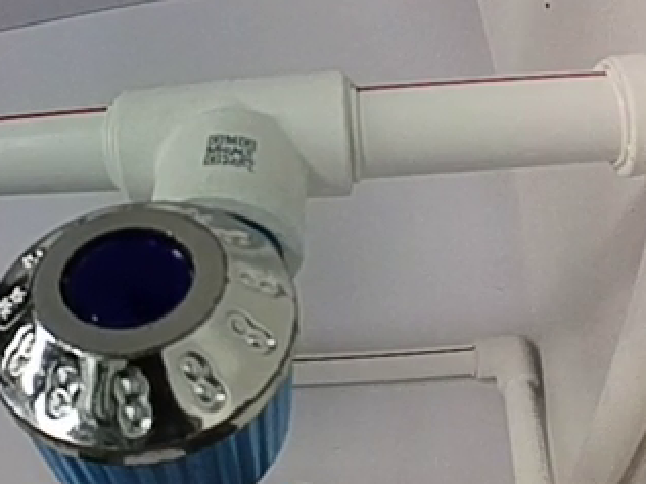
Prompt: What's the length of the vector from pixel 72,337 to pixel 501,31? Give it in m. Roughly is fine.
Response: About 0.44 m

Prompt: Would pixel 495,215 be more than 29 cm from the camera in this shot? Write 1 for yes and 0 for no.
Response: 1

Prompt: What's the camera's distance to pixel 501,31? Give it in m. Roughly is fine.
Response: About 0.46 m

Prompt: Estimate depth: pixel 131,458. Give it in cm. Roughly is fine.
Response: About 8 cm

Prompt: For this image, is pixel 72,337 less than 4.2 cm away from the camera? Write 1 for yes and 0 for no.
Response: 0

